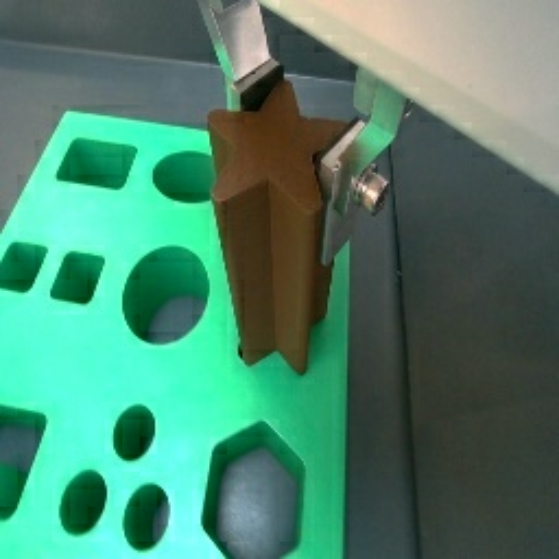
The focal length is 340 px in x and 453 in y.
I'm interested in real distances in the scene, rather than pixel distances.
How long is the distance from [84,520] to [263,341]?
11.5 cm

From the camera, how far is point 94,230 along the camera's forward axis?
224 millimetres

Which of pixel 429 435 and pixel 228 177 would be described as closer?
pixel 228 177

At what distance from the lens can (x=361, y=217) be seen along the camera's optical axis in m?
0.30

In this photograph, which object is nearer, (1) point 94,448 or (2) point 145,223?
(1) point 94,448

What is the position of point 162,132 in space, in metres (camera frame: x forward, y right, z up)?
(0.263, -0.086, 0.086)

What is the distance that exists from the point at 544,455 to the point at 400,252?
143 mm

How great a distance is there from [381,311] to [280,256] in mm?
155

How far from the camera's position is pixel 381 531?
0.20 m

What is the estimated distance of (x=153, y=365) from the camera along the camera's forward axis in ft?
0.62

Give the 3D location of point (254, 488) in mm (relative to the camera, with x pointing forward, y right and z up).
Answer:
(197, -11, -91)

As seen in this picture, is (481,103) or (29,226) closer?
(481,103)

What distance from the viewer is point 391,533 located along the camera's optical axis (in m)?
0.20

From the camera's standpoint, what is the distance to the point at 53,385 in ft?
0.60

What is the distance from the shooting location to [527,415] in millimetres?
175

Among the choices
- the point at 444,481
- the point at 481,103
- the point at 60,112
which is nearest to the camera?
the point at 481,103

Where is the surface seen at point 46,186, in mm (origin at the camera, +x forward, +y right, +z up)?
(238, -160, 49)

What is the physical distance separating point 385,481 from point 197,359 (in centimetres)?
13.2

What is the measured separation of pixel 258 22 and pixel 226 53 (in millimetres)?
16

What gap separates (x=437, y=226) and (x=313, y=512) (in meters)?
0.18

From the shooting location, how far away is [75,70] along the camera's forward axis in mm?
369

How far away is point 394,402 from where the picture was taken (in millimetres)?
236

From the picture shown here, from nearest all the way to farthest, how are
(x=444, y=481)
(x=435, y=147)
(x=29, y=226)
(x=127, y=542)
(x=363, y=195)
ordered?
(x=363, y=195) < (x=127, y=542) < (x=444, y=481) < (x=29, y=226) < (x=435, y=147)
